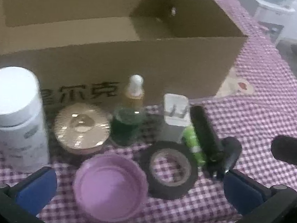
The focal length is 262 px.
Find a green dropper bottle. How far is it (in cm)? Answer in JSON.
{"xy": [131, 117], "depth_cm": 25.5}
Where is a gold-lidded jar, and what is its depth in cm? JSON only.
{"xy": [82, 129], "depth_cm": 24.8}
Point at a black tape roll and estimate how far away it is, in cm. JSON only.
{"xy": [171, 169], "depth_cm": 27.9}
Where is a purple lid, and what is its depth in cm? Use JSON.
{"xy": [110, 188], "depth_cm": 25.6}
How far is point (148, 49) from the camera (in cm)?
25.1
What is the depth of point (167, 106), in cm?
27.9
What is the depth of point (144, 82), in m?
0.293
